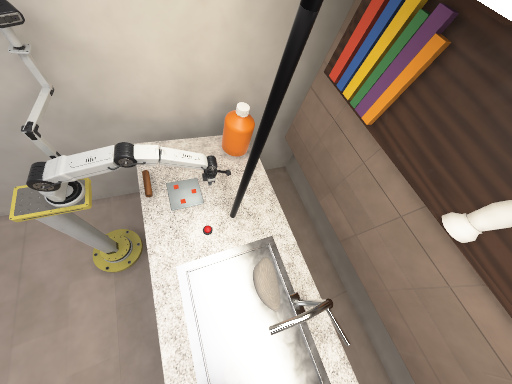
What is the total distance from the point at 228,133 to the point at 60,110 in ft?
3.03

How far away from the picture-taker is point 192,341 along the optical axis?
2.702ft

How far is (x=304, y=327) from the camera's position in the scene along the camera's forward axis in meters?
0.95

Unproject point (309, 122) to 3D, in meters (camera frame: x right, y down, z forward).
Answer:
(0.356, -0.462, 1.287)

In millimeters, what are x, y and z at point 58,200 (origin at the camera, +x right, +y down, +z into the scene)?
(-826, 36, 809)

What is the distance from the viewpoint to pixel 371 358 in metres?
1.76

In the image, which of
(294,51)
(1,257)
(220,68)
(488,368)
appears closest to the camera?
(294,51)

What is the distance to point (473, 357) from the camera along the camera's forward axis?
728mm

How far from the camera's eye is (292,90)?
151.7 cm

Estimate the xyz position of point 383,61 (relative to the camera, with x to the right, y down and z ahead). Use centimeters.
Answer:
(47.7, -48.8, 72.5)

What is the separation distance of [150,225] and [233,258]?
464 mm

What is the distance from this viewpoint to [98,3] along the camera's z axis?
0.78 m

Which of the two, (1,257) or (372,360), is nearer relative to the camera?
(1,257)

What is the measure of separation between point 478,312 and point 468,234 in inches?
12.93

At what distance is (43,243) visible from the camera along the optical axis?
158.9 centimetres

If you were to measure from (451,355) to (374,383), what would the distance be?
1347mm

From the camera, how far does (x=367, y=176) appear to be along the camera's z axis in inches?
38.53

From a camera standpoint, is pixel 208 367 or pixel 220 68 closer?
pixel 208 367

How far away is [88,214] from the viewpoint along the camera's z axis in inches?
69.68

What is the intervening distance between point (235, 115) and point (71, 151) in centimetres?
115.8

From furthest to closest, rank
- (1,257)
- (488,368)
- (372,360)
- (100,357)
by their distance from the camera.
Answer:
(372,360), (1,257), (100,357), (488,368)

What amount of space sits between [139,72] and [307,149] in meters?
1.09

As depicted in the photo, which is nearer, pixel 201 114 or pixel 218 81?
pixel 218 81
